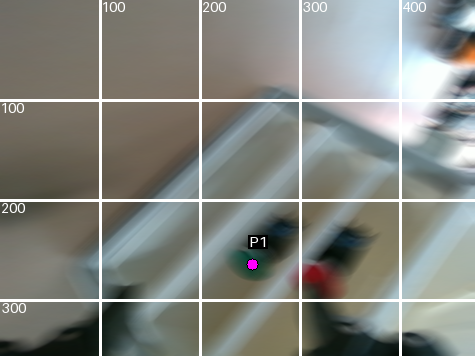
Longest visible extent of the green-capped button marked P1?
~4.0 cm.

